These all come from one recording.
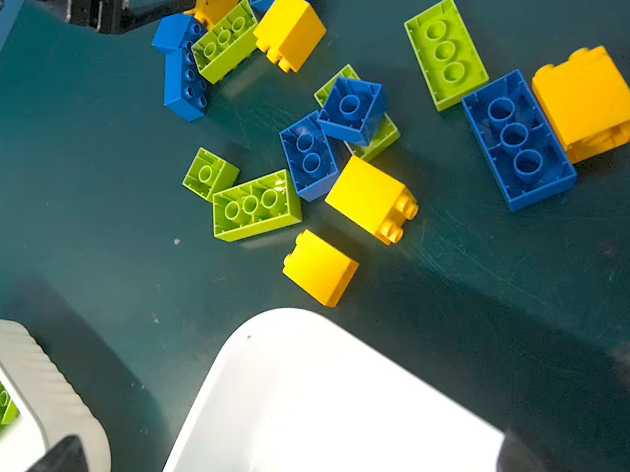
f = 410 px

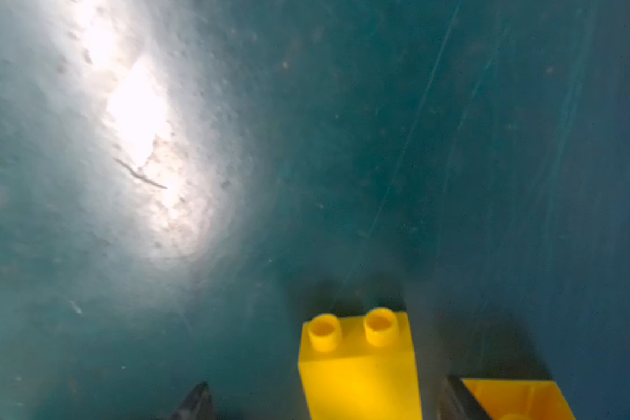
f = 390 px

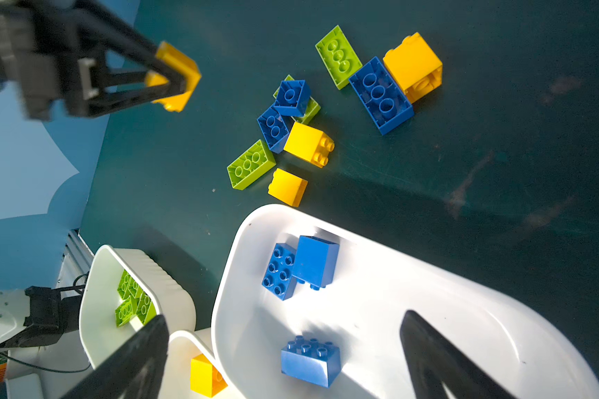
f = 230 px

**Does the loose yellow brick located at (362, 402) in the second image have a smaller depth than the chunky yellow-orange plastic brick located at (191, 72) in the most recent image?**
Yes.

